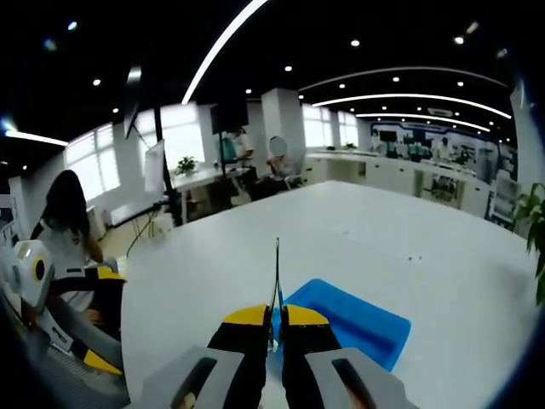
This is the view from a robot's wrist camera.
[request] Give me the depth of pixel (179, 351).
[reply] 19.0 centimetres
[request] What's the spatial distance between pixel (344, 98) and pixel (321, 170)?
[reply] 292.5 centimetres
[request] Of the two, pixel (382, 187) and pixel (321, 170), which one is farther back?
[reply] pixel (321, 170)
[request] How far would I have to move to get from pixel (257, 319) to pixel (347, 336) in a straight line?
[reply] 20.1 centimetres
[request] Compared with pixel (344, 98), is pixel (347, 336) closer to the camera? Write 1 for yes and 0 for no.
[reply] 1
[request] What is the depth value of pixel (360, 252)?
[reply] 38.5 centimetres
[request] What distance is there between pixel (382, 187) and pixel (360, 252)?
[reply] 235.0 centimetres
